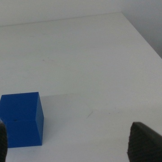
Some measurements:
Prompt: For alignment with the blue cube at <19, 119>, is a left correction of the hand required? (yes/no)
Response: Yes.

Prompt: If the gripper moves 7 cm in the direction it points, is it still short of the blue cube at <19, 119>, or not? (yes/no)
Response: Yes.

